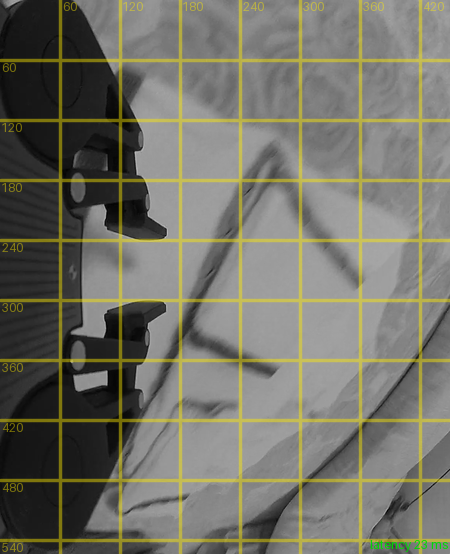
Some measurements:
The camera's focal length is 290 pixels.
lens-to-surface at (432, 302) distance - 400 millimeters
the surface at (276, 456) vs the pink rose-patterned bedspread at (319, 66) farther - The surface at (276, 456)
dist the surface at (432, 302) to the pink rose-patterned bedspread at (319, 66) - 410 millimeters
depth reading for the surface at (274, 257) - 237 millimeters
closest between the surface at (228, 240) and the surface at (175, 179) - The surface at (175, 179)
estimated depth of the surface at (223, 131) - 185 millimeters
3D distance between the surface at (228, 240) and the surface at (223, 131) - 79 millimeters
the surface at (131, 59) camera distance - 144 millimeters
